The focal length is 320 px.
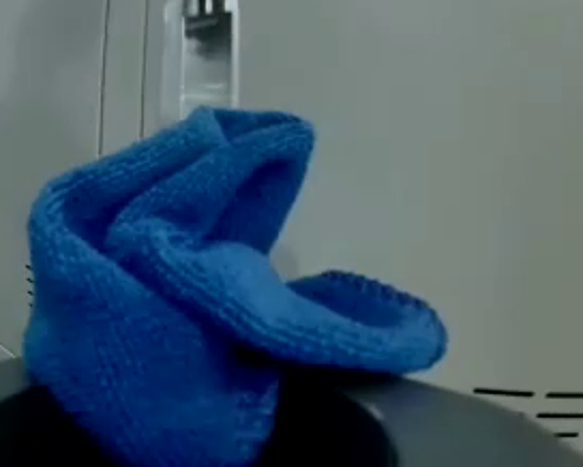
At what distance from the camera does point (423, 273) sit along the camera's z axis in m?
0.136

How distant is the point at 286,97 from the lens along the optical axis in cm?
13.2

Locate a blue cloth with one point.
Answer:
[181, 277]

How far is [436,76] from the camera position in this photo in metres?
0.118

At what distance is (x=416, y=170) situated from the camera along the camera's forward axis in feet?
0.420

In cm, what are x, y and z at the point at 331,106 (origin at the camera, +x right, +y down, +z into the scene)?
(1.8, -5.1, 12.9)

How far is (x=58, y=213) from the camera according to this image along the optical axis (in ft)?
0.171

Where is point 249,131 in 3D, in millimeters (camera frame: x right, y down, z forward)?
(-10, -26, 80)

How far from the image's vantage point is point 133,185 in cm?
6.2

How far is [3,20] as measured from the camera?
160 millimetres

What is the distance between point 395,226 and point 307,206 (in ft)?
0.118

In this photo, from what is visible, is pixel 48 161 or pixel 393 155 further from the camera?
pixel 48 161

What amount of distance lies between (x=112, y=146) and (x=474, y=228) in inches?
7.03

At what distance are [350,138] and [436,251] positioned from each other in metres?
0.056

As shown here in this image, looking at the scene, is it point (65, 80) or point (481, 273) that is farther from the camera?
point (65, 80)

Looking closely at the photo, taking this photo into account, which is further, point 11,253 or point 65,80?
point 11,253

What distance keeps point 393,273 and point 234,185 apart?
0.090 m

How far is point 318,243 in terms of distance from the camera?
143 millimetres
